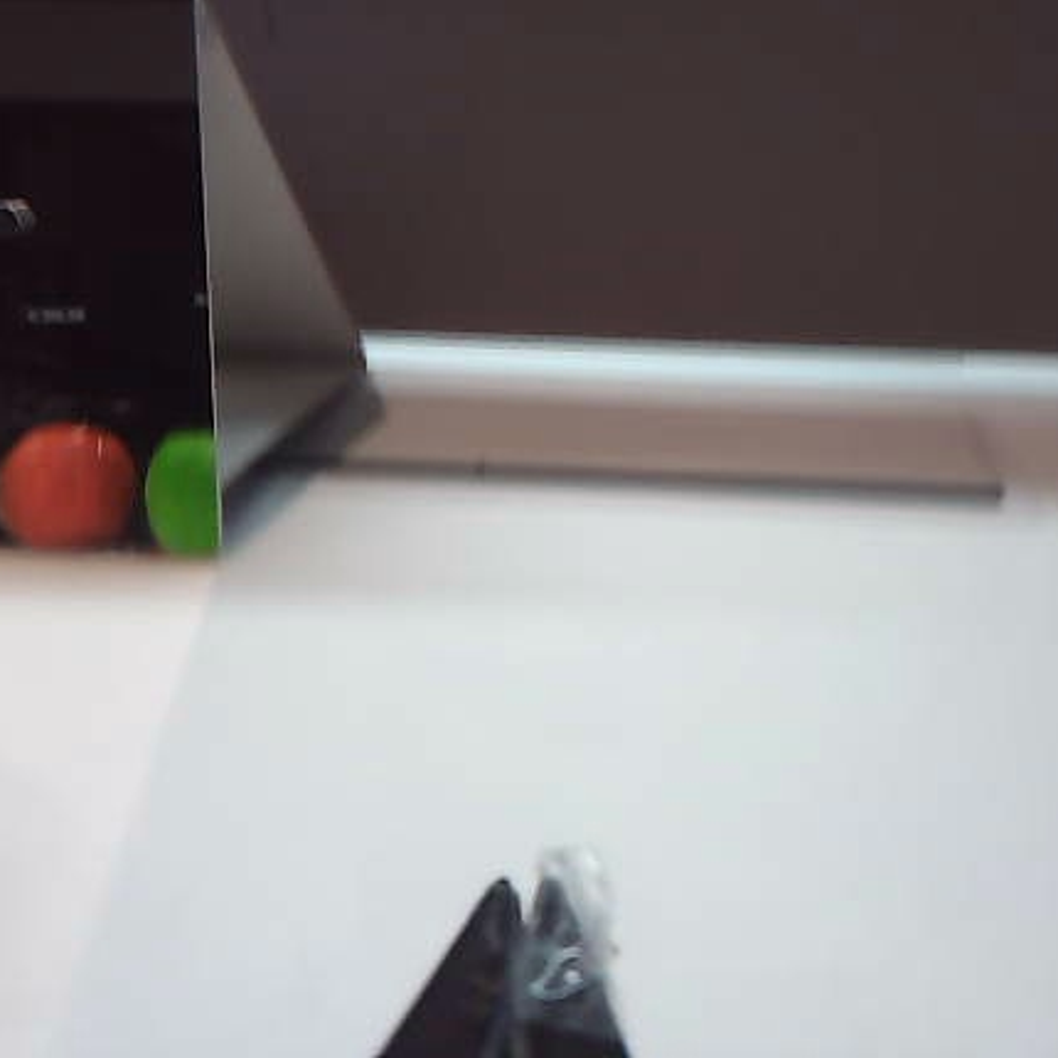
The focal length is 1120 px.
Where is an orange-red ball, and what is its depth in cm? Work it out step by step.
Pixel: (67, 478)
Opposite edges: (65, 424), (65, 547)
Apparent size = 547 - 424 = 123 px
Actual size ~ 5.2 cm
Distance = focal length * actual size / apparent size = 1120 * 5.2 / 123 = 47.3 cm
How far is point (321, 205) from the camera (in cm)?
61.0
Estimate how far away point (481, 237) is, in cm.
61.4
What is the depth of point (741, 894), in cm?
31.9
